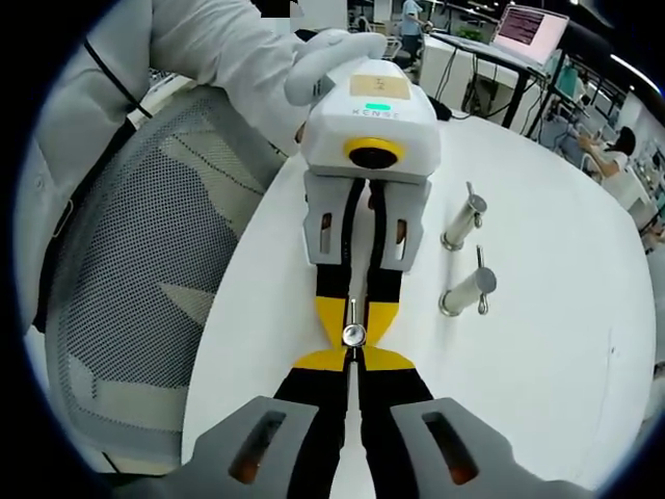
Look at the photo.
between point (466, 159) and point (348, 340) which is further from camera Point (466, 159)
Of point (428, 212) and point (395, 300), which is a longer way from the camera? Point (428, 212)
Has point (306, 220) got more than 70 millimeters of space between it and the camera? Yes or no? Yes
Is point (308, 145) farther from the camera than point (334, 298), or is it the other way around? Point (334, 298)
